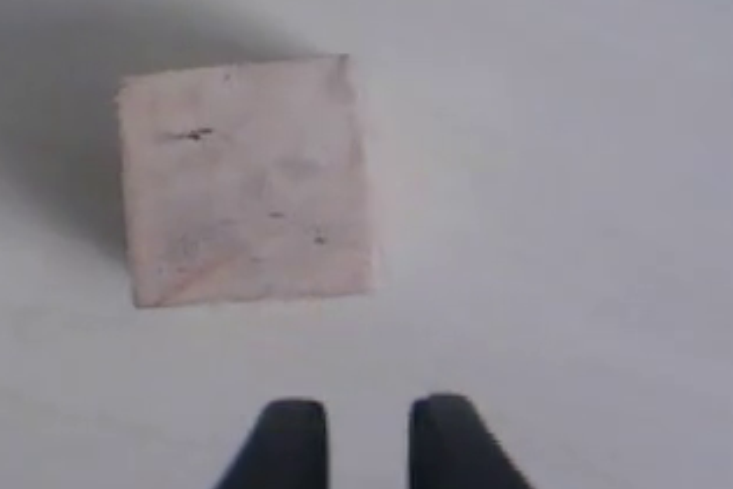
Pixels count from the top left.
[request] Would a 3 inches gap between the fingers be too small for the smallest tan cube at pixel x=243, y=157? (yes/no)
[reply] no
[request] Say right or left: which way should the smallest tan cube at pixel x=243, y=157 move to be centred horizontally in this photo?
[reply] right
